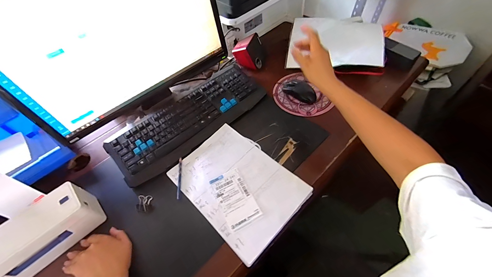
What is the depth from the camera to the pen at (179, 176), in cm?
54.9
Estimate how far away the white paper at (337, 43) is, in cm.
74.2
